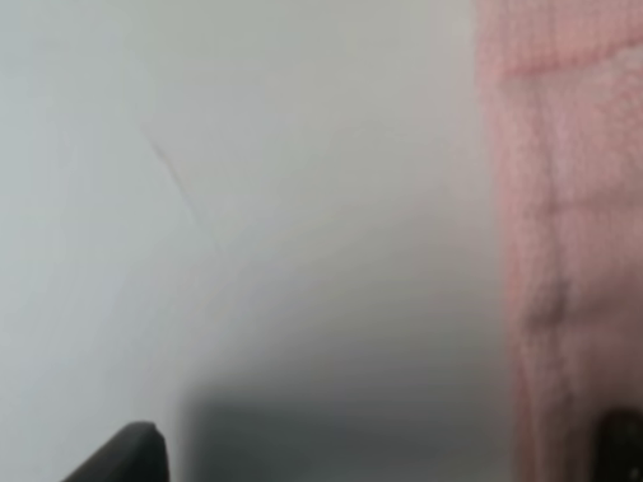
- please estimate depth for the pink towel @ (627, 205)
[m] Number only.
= 0.101
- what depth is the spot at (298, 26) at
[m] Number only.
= 0.106
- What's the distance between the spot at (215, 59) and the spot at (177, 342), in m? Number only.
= 0.041
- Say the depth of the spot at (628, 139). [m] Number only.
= 0.099
